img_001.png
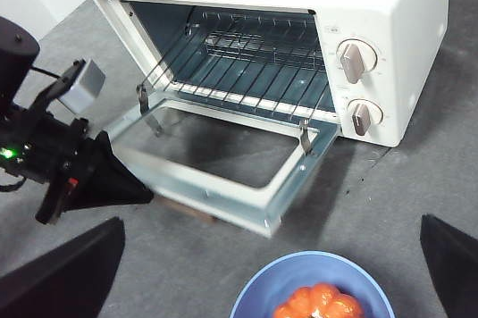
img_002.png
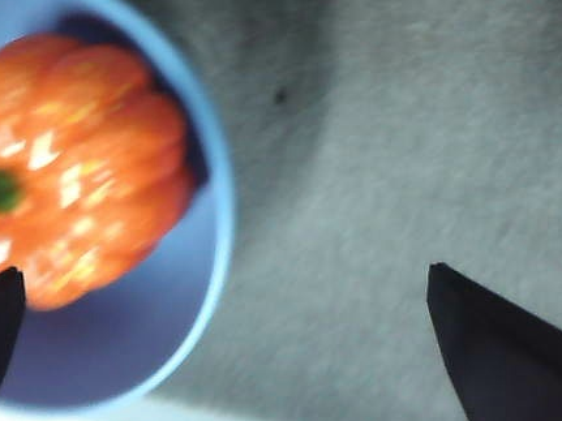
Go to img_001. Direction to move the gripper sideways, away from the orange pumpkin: left.
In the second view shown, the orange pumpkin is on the left.
